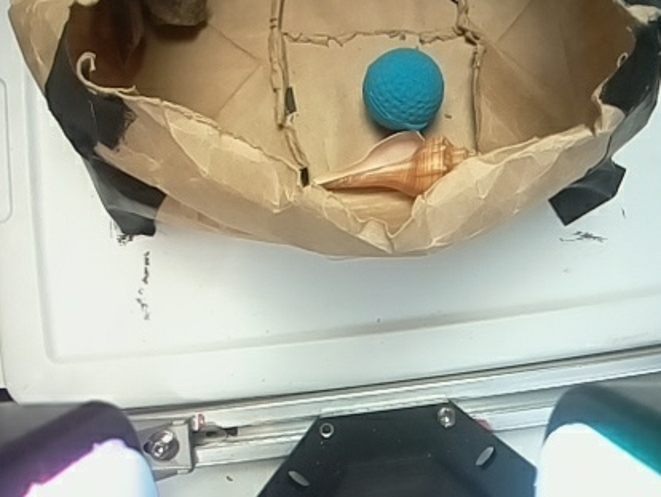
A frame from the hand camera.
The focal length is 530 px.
camera depth of the white tray at [372, 307]:
11.1 inches.
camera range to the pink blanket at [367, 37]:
No pink blanket visible.
the seashell depth value:
10.8 inches.
depth reading for the metal rail at [514, 392]:
10.8 inches.
pixel of the blue ball:
[403, 90]
